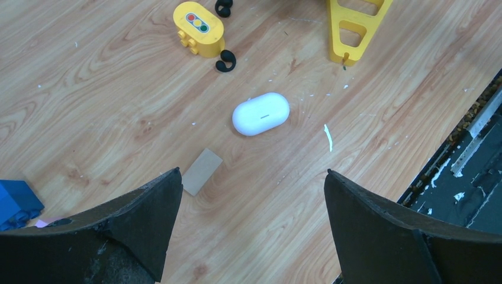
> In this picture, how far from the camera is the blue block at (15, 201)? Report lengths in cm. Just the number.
24.1
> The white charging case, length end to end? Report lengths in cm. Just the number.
6.7
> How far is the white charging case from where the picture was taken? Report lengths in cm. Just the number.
28.3
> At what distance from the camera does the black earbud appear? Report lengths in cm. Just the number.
31.0
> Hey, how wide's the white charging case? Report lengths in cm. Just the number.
3.8
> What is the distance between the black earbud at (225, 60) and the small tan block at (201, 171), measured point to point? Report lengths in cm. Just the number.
13.6
